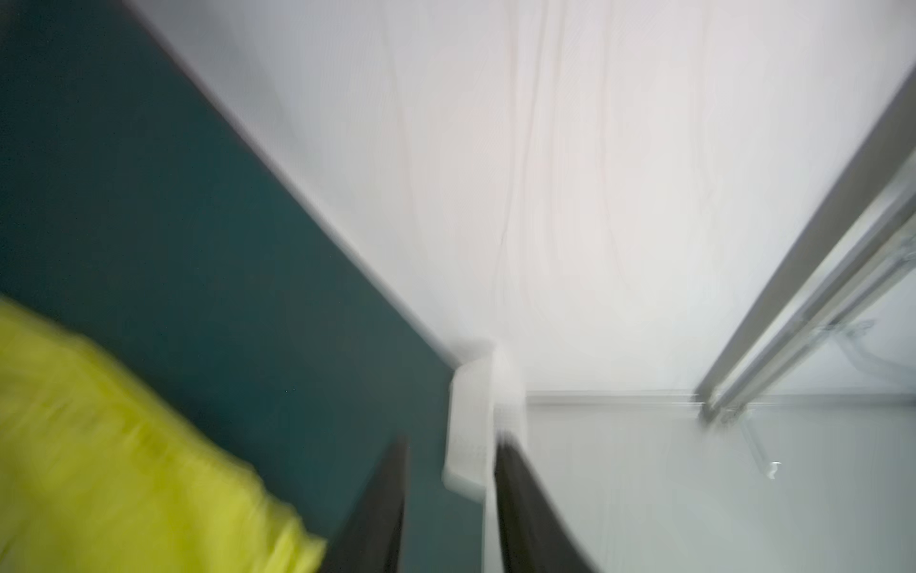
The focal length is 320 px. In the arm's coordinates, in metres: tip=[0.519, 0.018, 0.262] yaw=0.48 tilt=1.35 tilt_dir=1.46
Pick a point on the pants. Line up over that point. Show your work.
Pants: pixel (125, 447)
Going straight down, the gripper lands at: (63, 458)
Offset right in the image ≈ 0.024 m
Offset up in the image ≈ 0.005 m
Image right, in the arm's axes = (cos(yaw), sin(yaw)) = (cos(0.48), sin(0.48)) = (0.887, 0.462)
Image up, in the arm's axes = (-sin(yaw), cos(yaw)) = (-0.462, 0.887)
Move = offset right × image right + offset up × image up = 0.024 × (0.887, 0.462) + 0.005 × (-0.462, 0.887) = (0.019, 0.016) m
New position = tip + move = (0.519, 0.018) + (0.019, 0.016) = (0.538, 0.034) m
Length of the move = √(0.019² + 0.016²) = 0.025 m
Lined up before moving (within 0.02 m)? 0.025 ≥ 0.02, so no
